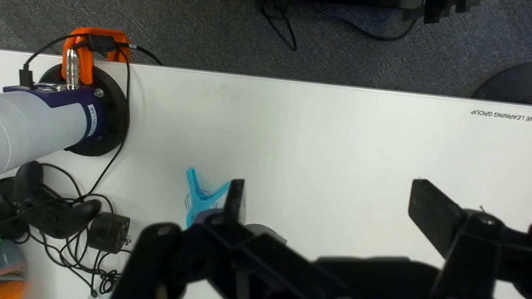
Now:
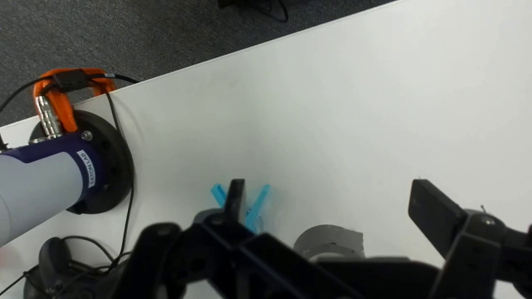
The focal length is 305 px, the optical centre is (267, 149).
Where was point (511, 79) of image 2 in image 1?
[423, 174]
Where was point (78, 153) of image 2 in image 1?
[88, 106]
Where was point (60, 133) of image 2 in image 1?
[78, 85]
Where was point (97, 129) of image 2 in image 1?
[109, 90]
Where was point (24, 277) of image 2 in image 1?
out of view
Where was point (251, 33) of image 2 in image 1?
[259, 27]
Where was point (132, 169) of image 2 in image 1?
[126, 131]
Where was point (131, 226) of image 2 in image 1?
[107, 174]
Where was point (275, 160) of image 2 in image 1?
[244, 167]
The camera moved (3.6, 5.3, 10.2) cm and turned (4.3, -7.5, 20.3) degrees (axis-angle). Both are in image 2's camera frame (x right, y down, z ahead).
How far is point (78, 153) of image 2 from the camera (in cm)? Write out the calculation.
Match in image 1: (88, 106)
Lens distortion: small
With the camera's turn undone = (88, 106) rotated by (-4.3, 7.5, -20.3) degrees = (138, 184)
Parallax in x = 138 - 78 = 60 px
Pixels from centre = 138 - 267 = -129 px
Depth = (focal length * move right - pixels from centre * move ahead) / parallax = (305 * 3.6 - (-129) * 10.2) / 60 = (1098 - (-1315.8)) / 60 = 2413.8 / 60 = 40.2 cm
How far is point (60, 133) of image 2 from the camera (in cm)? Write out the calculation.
Match in image 1: (78, 85)
Lens distortion: small
With the camera's turn undone = (78, 85) rotated by (-4.3, 7.5, -20.3) degrees = (124, 169)
Parallax in x = 124 - 60 = 64 px
Pixels from centre = 124 - 267 = -143 px
Depth = (focal length * move right - pixels from centre * move ahead) / parallax = (305 * 3.6 - (-143) * 10.2) / 64 = (1098 - (-1458.6)) / 64 = 2556.6 / 64 = 39.9 cm
